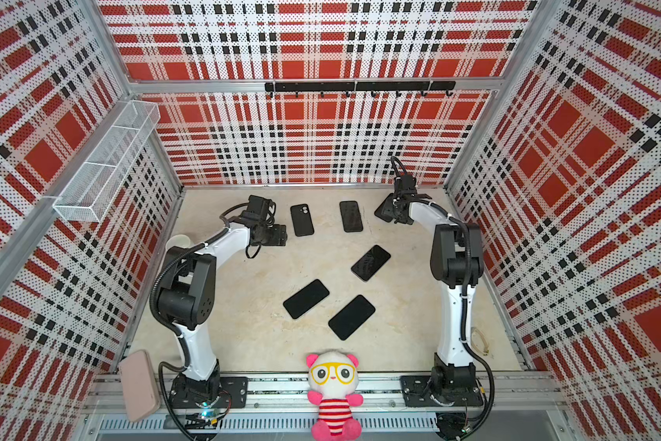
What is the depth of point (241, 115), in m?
1.020
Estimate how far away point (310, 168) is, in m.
1.240
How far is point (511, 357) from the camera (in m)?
0.809
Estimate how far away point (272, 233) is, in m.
0.881
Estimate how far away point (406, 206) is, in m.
0.822
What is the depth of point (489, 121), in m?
0.989
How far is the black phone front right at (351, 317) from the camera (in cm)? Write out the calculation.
Actual size ≈ 14.2 cm
Endpoints: (335, 333), (367, 301)
Apparent size = √((367 − 335)² + (333 − 301)²) = 45 px
Focal length ≈ 290 px
Distance = focal length × actual size / apparent size = 290 × 14.2 / 45 = 91.5 cm
